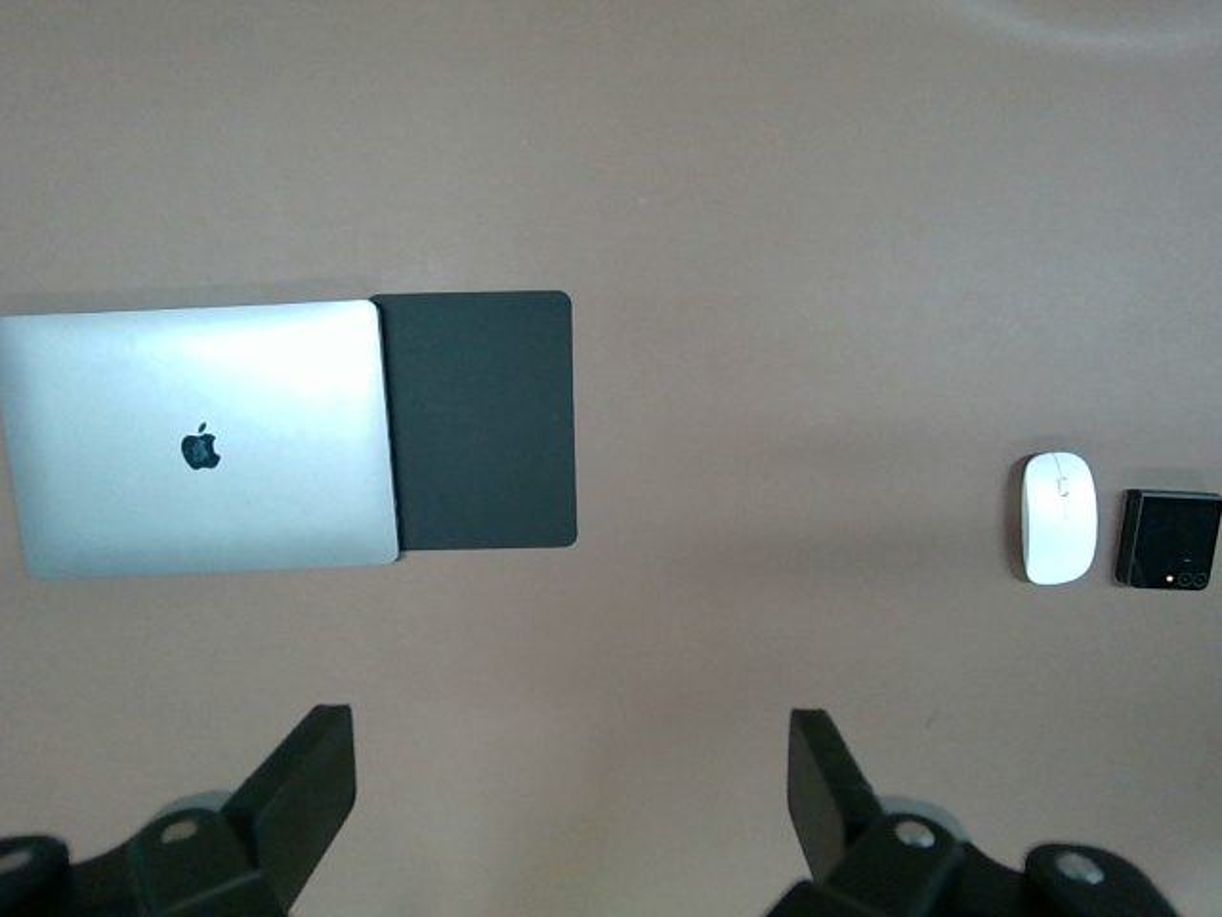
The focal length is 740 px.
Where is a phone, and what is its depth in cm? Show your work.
Position in the image: (1165, 537)
Endpoints: (1164, 589), (1173, 492)
Apparent size = √((1173 − 1164)² + (589 − 492)²) = 97 px
True size ≈ 8.3 cm
Distance = focal length × true size ÷ apparent size = 740 × 8.3 ÷ 97 = 63.3 cm
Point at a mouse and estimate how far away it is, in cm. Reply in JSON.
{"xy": [1056, 518], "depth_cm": 59.9}
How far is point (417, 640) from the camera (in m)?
0.622
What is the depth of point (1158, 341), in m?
0.609
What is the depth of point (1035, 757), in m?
0.656
